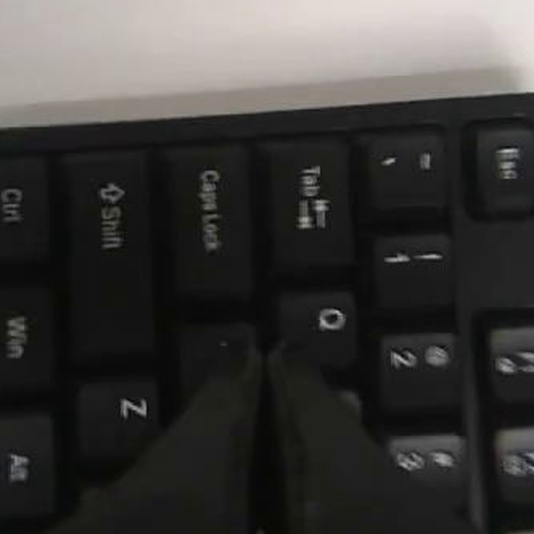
Q: How much must you move, and which ways, to put your fingers on the keyboard located at [113, 224], in centimeters? A rough figure will do.
A: left by 3; up by 2; forward by 4
